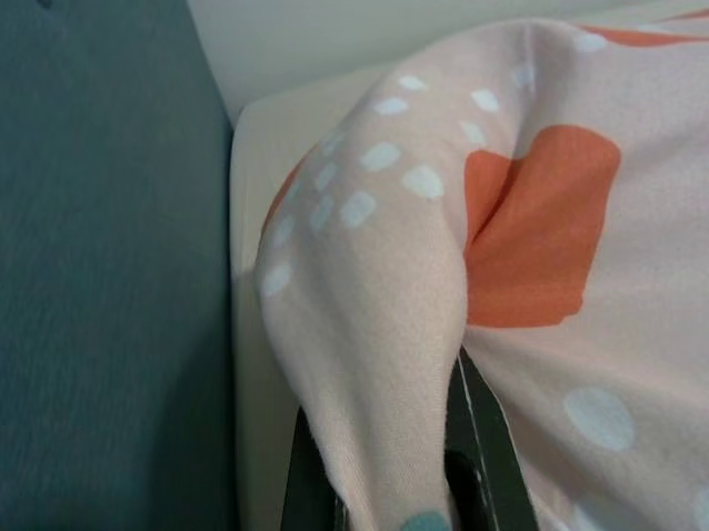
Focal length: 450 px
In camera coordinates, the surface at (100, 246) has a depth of 0.230 metres.
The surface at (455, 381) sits 0.073 metres from the camera.
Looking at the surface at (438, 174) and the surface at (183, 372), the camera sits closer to the surface at (438, 174).
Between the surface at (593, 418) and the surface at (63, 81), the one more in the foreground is the surface at (593, 418).
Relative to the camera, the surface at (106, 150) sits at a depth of 0.255 metres.
